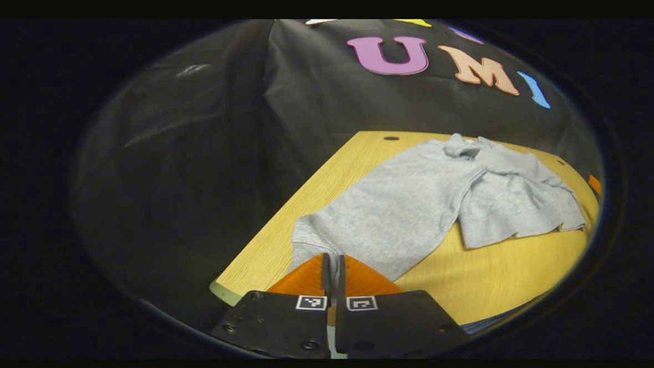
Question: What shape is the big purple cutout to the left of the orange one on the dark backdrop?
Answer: A letter U

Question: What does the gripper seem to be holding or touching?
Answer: Grey fabric

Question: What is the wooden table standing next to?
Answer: The wooden table is next to a black backdrop with colorful letters on it.

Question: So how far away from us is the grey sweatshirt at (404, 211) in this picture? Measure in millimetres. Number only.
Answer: 216

